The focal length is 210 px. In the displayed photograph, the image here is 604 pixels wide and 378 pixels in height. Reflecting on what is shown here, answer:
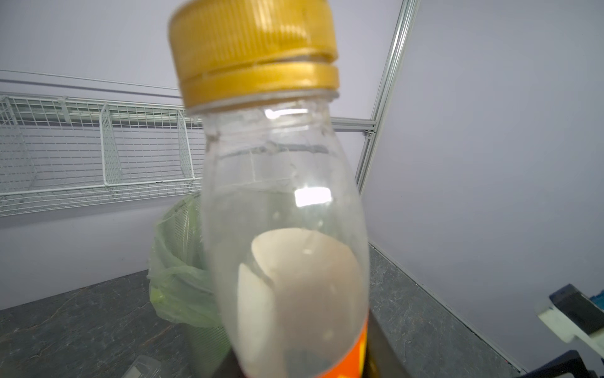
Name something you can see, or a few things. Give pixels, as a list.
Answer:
- yellow cap [254,49]

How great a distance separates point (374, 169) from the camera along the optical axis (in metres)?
0.865

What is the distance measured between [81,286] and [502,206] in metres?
1.048

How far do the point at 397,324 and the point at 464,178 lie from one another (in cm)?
42.4

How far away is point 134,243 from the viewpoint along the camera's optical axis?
1.730 feet

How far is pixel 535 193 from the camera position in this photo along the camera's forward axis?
0.502 m

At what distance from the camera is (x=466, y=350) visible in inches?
20.44

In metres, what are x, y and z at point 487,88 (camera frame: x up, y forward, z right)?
(0.238, 0.553, 0.474)

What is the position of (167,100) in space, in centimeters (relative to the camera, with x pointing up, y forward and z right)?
(16.8, 44.4, -28.9)

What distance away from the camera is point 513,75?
51.2 centimetres

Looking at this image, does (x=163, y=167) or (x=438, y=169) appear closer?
(x=163, y=167)

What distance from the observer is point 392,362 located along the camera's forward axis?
5.9 centimetres

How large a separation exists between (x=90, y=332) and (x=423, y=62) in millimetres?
1053

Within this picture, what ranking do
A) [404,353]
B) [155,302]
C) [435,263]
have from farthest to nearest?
[435,263]
[404,353]
[155,302]

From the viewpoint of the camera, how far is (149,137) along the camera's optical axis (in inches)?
18.03

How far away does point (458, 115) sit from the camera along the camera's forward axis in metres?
0.611

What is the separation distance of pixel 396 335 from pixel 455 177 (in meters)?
0.443

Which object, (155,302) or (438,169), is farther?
(438,169)
